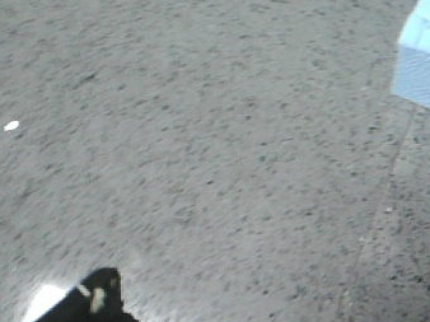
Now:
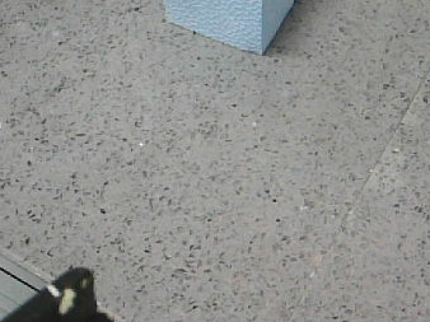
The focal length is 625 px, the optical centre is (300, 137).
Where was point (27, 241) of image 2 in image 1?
out of view
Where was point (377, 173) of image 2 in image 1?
[371, 242]
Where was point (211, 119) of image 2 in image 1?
[188, 203]
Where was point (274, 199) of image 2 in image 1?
[265, 290]
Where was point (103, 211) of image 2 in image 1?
out of view
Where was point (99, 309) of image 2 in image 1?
on the gripper
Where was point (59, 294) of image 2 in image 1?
on the gripper
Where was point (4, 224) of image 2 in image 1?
out of view
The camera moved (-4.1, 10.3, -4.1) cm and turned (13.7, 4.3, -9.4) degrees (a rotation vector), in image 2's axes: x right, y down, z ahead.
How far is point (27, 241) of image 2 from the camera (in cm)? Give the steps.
Same point in image 1: out of view, so can't triangulate
Estimated depth ≈ 28.9 cm
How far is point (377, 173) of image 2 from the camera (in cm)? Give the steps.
Same point in image 1: (371, 242)
Lens distortion: small
With the camera's turn undone = (371, 242) rotated by (-13.7, -4.3, 9.4) degrees = (295, 411)
Disparity in y = 411 - 173 = 238 px
Pixels from centre = 411 - 137 = 274 px
Depth = (focal length × move down - pixels from centre × move ahead) / disparity = (625 × 10.3 - 274 × (-4.1)) / 238 = (6437.5 - (-1123.4)) / 238 = 7560.9 / 238 = 31.8 cm
